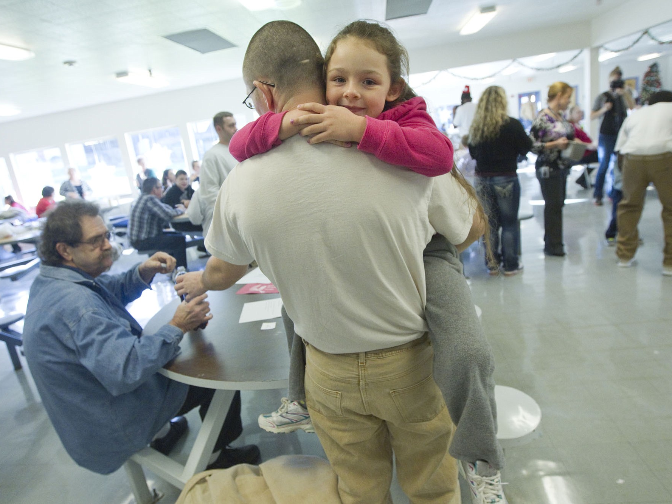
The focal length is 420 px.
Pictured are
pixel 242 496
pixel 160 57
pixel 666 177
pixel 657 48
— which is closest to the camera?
pixel 242 496

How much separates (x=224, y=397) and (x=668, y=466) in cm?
178

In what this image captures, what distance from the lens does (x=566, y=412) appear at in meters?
2.06

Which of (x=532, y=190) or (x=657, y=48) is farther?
(x=657, y=48)

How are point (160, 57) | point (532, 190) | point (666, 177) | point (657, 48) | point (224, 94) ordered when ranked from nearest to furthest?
1. point (666, 177)
2. point (160, 57)
3. point (532, 190)
4. point (224, 94)
5. point (657, 48)

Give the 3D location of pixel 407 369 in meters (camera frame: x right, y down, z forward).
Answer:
(0.17, 0.28, 0.98)

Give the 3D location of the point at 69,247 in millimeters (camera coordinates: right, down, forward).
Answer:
(-1073, -20, 1649)

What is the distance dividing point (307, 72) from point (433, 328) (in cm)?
63

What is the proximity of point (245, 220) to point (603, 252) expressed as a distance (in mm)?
4508

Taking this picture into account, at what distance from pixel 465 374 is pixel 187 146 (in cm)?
1170

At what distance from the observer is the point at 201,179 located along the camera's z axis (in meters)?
3.85

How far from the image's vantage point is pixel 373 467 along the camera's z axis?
1.12 metres

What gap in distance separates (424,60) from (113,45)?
21.1 feet

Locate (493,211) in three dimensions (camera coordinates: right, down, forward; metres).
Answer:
(1.48, -0.38, 3.96)

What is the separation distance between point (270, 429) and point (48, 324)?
33.4 inches

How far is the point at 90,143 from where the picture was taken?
39.1 feet

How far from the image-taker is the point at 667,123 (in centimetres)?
334

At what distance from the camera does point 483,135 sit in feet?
12.0

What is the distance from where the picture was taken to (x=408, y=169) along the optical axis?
33.1 inches

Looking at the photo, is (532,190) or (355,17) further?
(532,190)

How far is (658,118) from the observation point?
3.36m

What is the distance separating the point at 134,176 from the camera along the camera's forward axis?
39.5 feet

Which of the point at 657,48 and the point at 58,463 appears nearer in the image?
the point at 58,463
